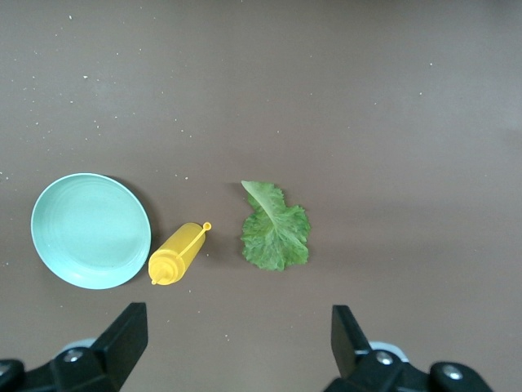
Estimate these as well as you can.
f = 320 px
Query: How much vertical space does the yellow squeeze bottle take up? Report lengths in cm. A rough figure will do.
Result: It stands 15cm high.
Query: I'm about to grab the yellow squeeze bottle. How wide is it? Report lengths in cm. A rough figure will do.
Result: About 4cm, judging by the image.
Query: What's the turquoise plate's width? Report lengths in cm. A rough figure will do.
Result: Around 20cm, I'd say.
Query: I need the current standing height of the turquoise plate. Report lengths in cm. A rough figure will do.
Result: It's 2cm tall.
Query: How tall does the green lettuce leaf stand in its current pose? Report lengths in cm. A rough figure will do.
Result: Its top is 3cm up.
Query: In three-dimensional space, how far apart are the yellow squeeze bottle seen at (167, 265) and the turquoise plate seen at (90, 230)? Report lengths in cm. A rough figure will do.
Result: Straight line: 23cm.
